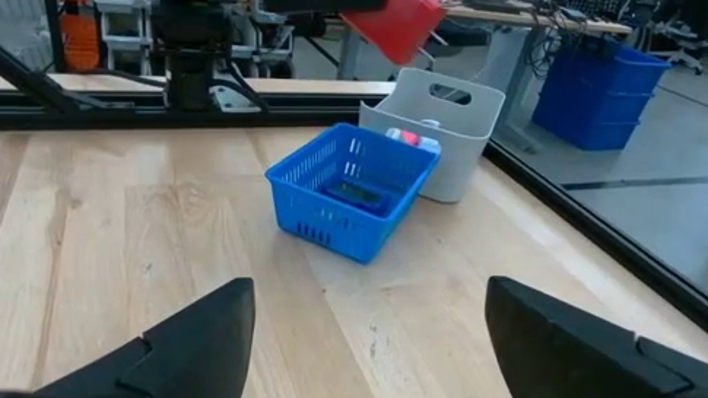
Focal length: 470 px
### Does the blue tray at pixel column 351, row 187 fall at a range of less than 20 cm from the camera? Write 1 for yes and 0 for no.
0

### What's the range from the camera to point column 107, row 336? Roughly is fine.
29 cm

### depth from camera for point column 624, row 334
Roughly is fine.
8 cm

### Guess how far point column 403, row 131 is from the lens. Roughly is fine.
49 cm

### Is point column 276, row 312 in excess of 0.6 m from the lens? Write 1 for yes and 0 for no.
0

